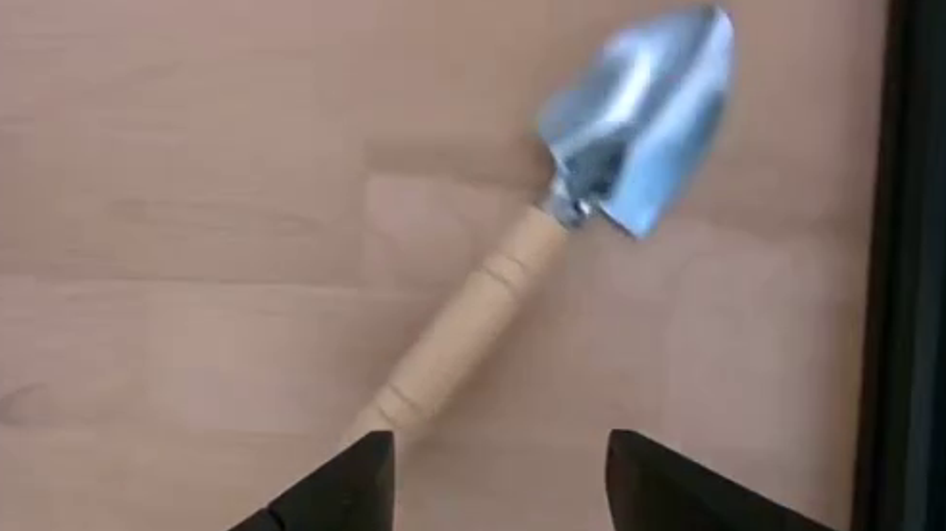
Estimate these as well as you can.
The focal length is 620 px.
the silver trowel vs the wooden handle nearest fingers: the wooden handle
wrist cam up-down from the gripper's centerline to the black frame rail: 0.9 cm up
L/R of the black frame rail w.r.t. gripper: right
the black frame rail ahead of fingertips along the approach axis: 8.0 cm
